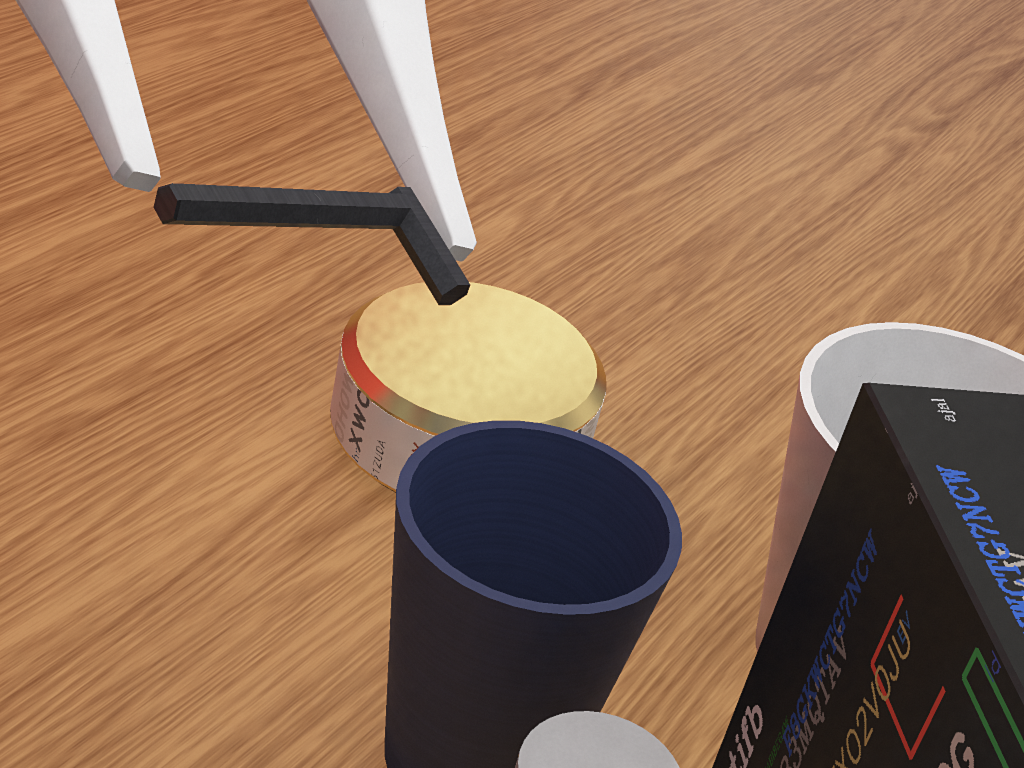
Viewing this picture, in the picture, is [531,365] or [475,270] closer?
[531,365]

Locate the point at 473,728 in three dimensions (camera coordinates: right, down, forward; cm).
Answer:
(-0.9, 8.1, 39.6)

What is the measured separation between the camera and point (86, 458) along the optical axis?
1.666 ft

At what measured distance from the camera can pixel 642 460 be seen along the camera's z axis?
0.561 m

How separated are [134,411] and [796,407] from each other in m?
0.210

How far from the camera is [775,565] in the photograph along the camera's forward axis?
1.551 feet

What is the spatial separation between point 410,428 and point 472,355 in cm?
3.9

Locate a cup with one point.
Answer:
(527, 545)

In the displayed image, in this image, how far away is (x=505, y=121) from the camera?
739 millimetres

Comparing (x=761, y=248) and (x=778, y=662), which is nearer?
(x=778, y=662)

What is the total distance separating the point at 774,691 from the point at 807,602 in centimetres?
2.4

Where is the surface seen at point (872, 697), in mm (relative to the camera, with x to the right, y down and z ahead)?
(64, 56, 301)

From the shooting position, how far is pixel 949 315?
678 millimetres

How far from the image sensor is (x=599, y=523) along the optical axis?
1.389ft

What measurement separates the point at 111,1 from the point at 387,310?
0.293 metres

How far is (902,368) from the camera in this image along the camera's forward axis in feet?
1.601

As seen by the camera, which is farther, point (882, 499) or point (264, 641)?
point (264, 641)

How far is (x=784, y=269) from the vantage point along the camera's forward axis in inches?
26.84
